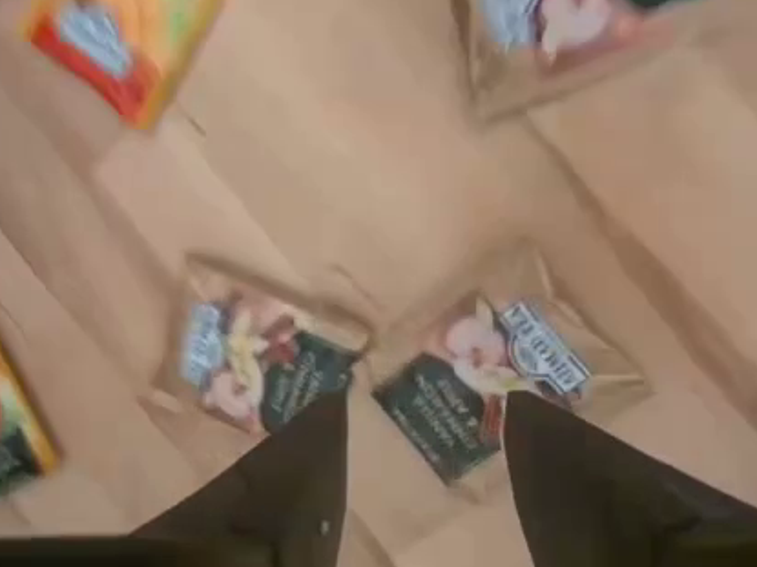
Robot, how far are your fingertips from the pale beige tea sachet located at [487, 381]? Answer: Estimated at 9.4 centimetres.
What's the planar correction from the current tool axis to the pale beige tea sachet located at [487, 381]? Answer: Move the gripper 2.7 centimetres right and 3.5 centimetres down.
